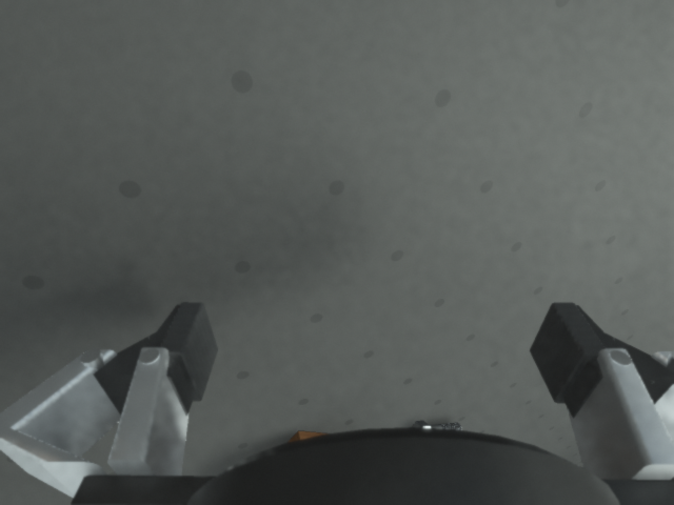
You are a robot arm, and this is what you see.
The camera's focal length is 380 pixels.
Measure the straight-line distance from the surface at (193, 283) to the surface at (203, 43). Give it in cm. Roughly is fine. 8 centimetres
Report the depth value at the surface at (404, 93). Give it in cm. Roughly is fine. 11 centimetres
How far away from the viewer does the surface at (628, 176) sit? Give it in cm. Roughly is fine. 17 centimetres
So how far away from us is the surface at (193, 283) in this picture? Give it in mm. 130 millimetres
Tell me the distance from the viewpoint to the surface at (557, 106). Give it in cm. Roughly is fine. 13 centimetres
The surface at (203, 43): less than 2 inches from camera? nope
